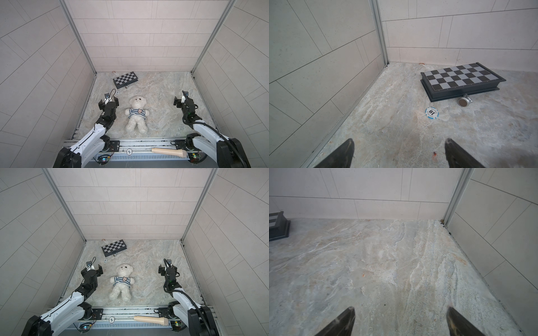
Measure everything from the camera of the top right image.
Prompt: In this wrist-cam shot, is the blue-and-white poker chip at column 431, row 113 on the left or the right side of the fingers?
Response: right

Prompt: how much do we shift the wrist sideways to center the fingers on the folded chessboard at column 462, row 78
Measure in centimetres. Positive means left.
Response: -23.4

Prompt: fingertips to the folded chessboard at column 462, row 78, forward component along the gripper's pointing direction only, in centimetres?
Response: 25.4

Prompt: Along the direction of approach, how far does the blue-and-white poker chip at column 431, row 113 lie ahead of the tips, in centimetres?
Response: 16.9

